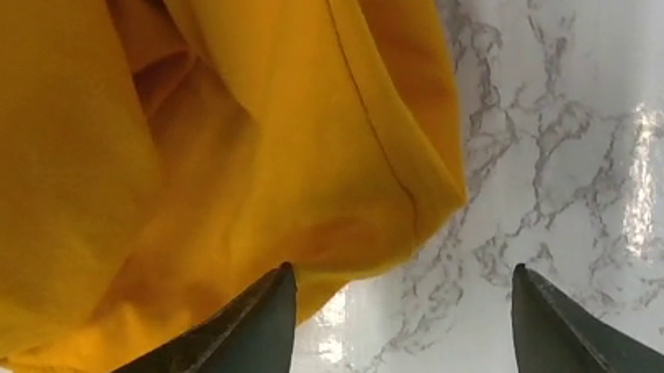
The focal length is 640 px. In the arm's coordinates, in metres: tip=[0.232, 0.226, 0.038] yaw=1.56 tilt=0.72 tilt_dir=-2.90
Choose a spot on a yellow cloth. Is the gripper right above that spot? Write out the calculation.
Yellow cloth: pixel (172, 74)
Going straight down, the gripper lands at: (424, 254)
Error right in the image ≈ -0.065 m
Error up in the image ≈ 0.049 m
Image right, in the arm's axes = (cos(yaw), sin(yaw)) = (cos(1.56), sin(1.56)) = (0.011, 1.000)
Image up, in the arm's axes = (-sin(yaw), cos(yaw)) = (-1.000, 0.011)
Move = error right × image right + error up × image up = -0.065 × (0.011, 1.000) + 0.049 × (-1.000, 0.011) = (-0.050, -0.064) m
Target = tip + move = (0.232, 0.226) + (-0.050, -0.064) = (0.182, 0.162) m
Distance to move = √((-0.050)² + (-0.064)²) = 0.081 m
Lined up (within 0.02 m)? 0.081 ≥ 0.02, so no
